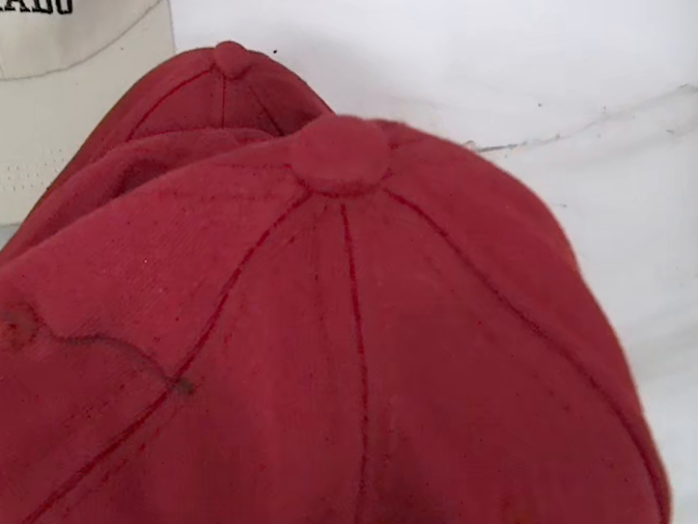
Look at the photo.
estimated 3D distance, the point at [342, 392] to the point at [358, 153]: 0.04 meters
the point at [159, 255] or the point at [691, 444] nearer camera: the point at [159, 255]
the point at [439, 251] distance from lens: 0.12 meters
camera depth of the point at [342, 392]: 0.11 meters
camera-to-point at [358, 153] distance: 0.12 meters
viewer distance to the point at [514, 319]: 0.12 meters
